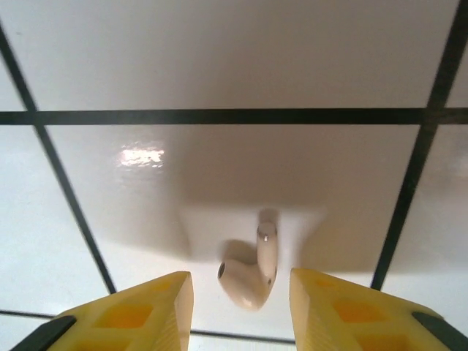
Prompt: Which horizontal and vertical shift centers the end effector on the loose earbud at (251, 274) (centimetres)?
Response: 0.3 cm right / 0.5 cm up.

